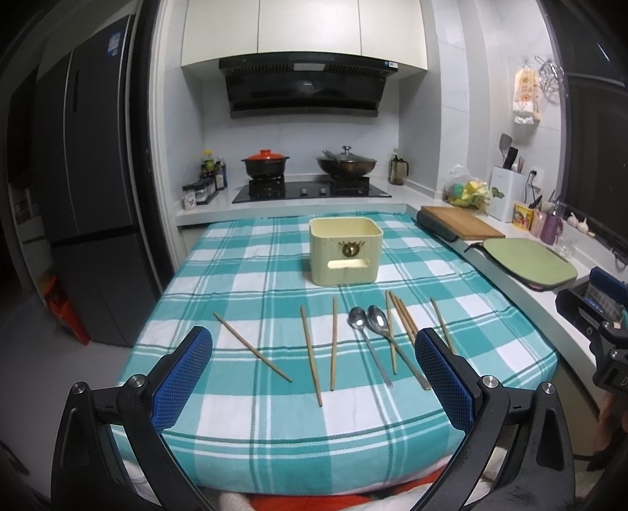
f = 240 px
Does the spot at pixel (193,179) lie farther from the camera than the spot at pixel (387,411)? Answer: Yes
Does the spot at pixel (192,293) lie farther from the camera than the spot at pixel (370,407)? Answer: Yes
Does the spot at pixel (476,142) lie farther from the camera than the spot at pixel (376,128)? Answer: No
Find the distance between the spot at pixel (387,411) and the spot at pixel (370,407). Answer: 26 mm
